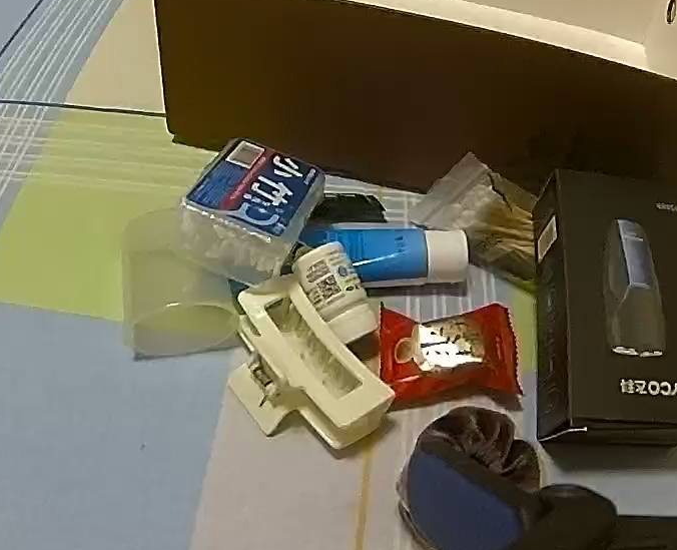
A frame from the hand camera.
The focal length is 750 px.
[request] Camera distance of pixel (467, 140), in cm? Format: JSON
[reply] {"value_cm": 41.0}
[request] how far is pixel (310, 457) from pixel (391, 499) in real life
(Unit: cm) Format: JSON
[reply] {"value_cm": 4.1}
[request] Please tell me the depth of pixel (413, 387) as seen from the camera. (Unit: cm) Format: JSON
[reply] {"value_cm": 34.0}
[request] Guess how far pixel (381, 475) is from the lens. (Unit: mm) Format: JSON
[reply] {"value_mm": 324}
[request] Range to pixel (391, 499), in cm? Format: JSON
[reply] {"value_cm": 31.6}
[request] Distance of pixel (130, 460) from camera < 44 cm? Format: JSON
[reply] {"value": true}
